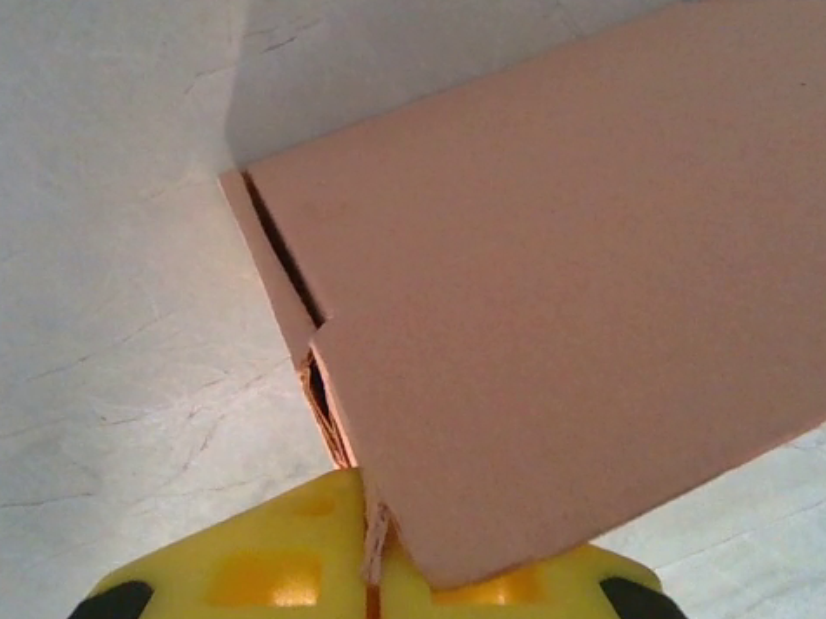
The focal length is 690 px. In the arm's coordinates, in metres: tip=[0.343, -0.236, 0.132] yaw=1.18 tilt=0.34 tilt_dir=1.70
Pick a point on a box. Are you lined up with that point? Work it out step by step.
Box: pixel (569, 284)
Where the gripper would land: (254, 268)
Error right in the picture ≈ 0.031 m
Error up in the picture ≈ 0.028 m, ignoring height (the point only appears below the landing spot because of the viewpoint)
Picture right, in the arm's axes = (cos(yaw), sin(yaw)) = (cos(1.18), sin(1.18)) = (0.381, 0.925)
Picture up, in the arm's axes = (-sin(yaw), cos(yaw)) = (-0.925, 0.381)
Move = error right × picture right + error up × picture up = 0.031 × (0.381, 0.925) + 0.028 × (-0.925, 0.381) = (-0.014, 0.039) m
New position = tip + move = (0.343, -0.236) + (-0.014, 0.039) = (0.329, -0.197) m
Length of the move = √((-0.014)² + 0.039²) = 0.041 m
Lined up (within 0.02 m)? 0.041 ≥ 0.02, so no
